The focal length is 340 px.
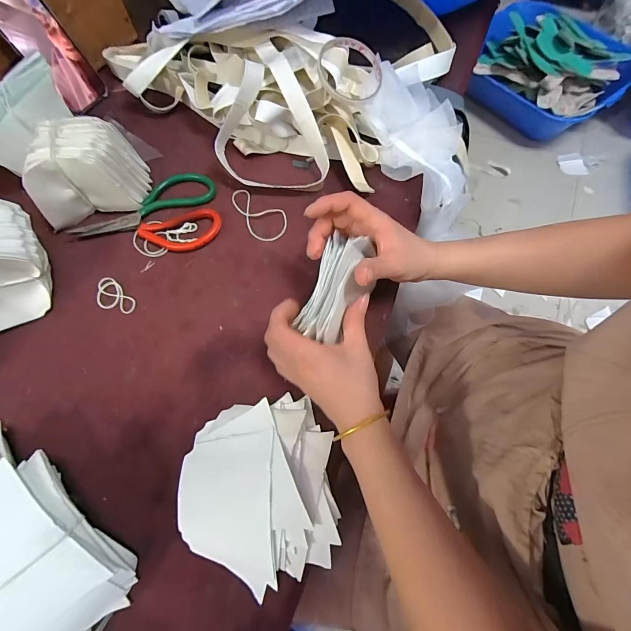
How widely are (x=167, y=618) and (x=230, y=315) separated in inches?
11.03

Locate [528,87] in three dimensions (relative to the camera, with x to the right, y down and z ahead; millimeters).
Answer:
(809, -864, 1289)

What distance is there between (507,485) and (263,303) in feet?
0.95

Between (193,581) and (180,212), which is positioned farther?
(180,212)

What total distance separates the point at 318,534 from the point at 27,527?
0.23m

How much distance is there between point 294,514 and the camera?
30.6 cm

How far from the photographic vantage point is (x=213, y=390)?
0.36 m

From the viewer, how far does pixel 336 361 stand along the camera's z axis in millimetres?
299

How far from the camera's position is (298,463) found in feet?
1.06

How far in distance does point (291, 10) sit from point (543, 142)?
1326 millimetres

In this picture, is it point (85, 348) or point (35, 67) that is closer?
point (85, 348)

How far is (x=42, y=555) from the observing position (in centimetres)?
25.7

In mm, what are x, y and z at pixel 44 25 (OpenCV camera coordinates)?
(-358, -384, 450)

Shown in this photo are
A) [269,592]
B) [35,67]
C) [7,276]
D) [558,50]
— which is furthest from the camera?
[558,50]

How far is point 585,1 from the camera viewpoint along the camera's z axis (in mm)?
1527

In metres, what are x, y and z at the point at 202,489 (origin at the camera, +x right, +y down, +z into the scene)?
(-0.104, 0.161, 0.315)

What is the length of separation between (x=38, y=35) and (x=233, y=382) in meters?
0.53

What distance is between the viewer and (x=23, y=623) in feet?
0.80

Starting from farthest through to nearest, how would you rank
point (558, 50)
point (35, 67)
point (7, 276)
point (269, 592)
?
point (558, 50) > point (35, 67) > point (7, 276) > point (269, 592)

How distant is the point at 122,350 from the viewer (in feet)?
1.26

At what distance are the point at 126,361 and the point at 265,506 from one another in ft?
0.71

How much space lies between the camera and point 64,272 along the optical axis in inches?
16.58

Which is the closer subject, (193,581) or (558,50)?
(193,581)
